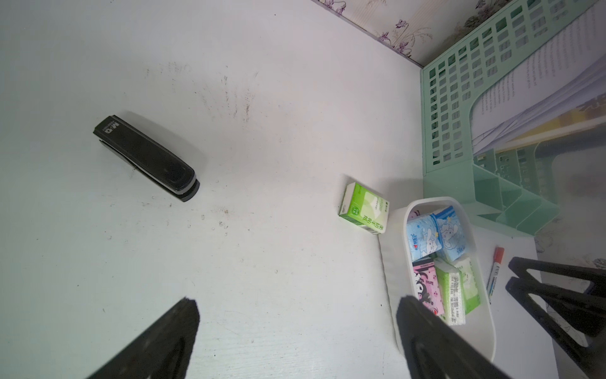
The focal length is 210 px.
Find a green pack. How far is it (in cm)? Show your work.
Pixel: (365, 208)
Edge pixels: (343, 197), (387, 220)
Size in pixels = sqrt((387 - 343)^2 + (220 - 197)^2) = 50 px
Physical size ≈ 7.8 cm
Distance from the camera = focal length * physical size / size in pixels = 210 * 7.8 / 50 = 32.8 cm
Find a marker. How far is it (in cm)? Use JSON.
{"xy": [499, 251], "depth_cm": 49.4}
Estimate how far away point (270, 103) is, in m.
0.328
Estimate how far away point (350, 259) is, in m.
0.332
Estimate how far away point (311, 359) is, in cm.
27.8
